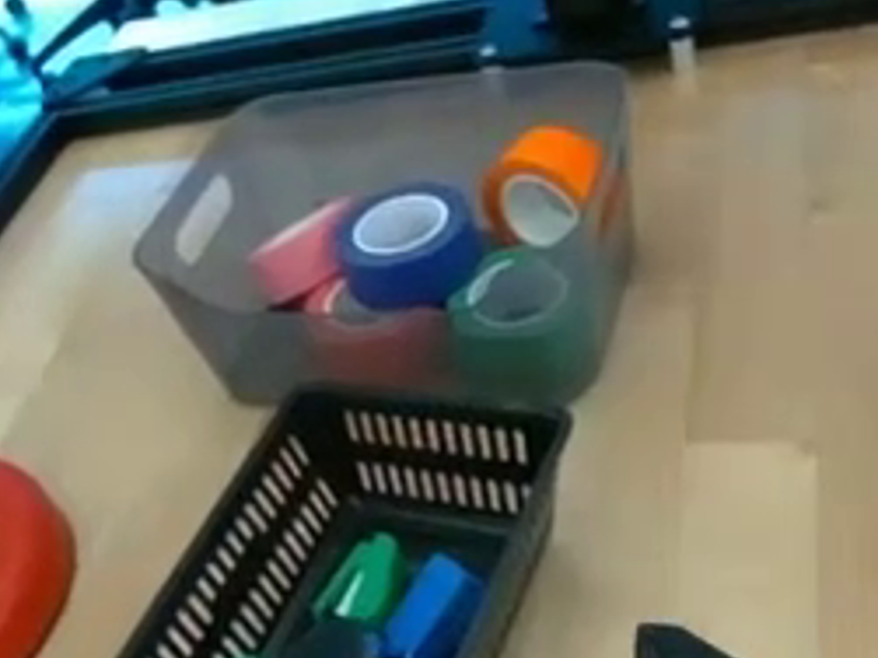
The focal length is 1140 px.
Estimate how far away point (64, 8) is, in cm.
337.9
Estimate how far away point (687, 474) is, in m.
0.423
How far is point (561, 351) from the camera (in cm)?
45.7
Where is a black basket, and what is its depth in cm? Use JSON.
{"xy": [421, 467], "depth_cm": 42.8}
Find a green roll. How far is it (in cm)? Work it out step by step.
Position in the image: (522, 309)
Opposite edges: (452, 325), (599, 325)
Size in the image = 599 - 452 = 147 px
Real size ≈ 6.0 cm
Distance from the camera = focal length × real size / size in the image = 1140 × 6.0 / 147 = 46.5 cm
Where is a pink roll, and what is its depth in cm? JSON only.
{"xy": [295, 264], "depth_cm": 52.2}
